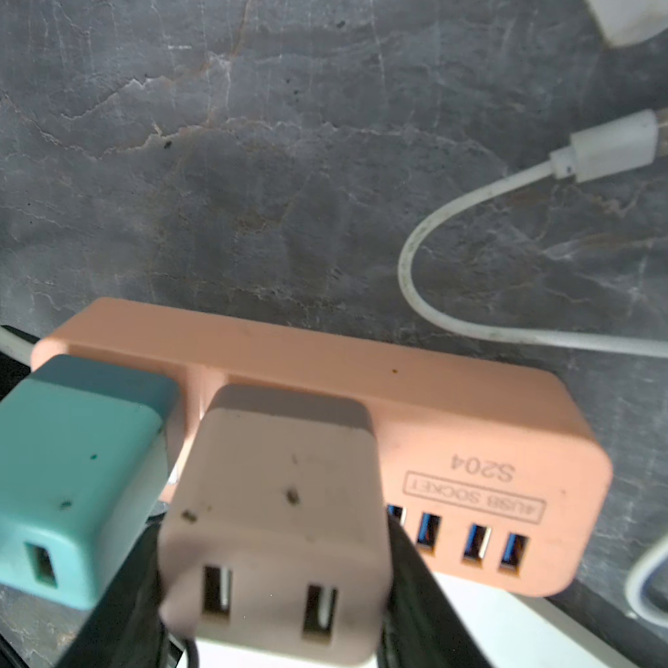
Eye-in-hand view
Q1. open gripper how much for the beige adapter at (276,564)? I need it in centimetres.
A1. roughly 3.8 centimetres

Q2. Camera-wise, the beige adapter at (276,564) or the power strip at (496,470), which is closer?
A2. The beige adapter is the nearer one.

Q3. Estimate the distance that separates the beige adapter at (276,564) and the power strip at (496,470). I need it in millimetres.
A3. Around 65 millimetres.

